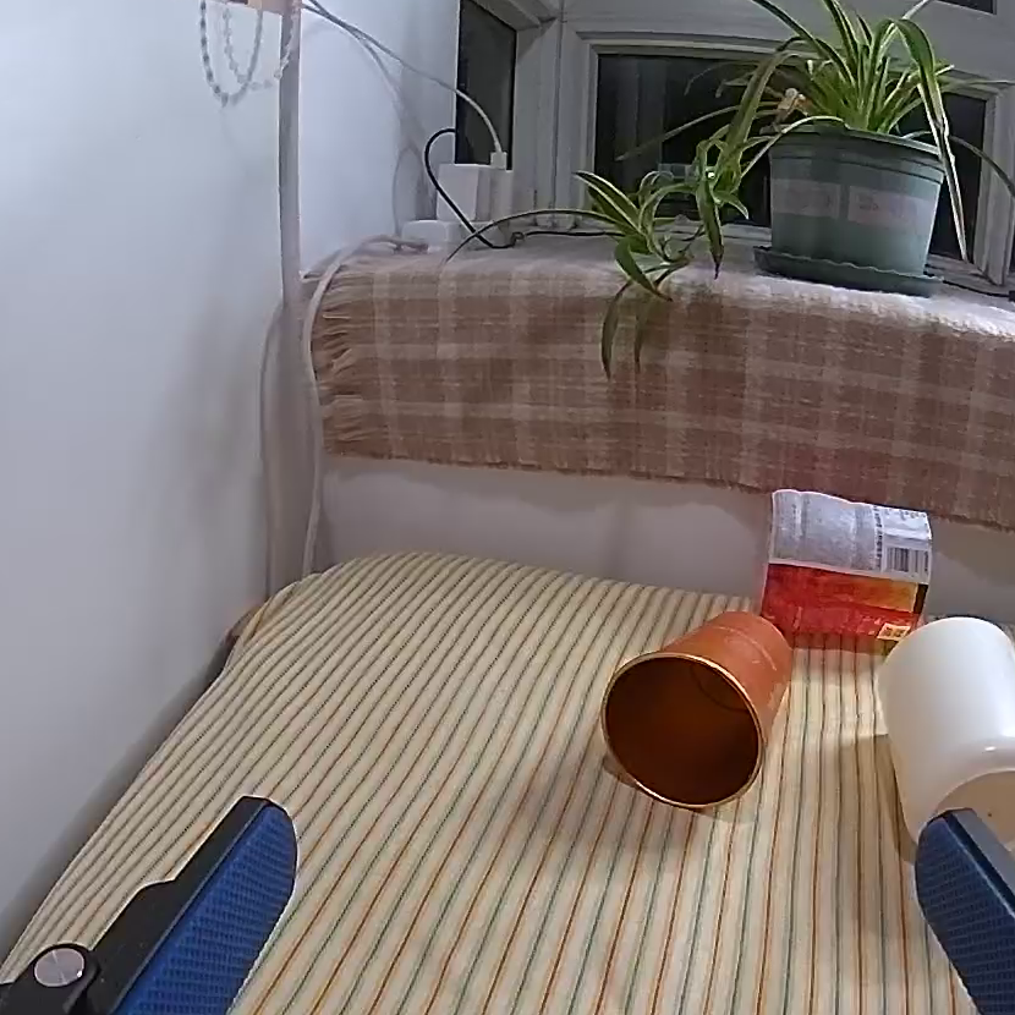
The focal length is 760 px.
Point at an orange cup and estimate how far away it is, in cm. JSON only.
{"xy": [687, 714], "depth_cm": 34.7}
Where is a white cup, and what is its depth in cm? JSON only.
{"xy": [972, 742], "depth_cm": 25.7}
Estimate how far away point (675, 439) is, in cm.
46.2
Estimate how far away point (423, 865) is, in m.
0.280
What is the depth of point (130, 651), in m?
0.360
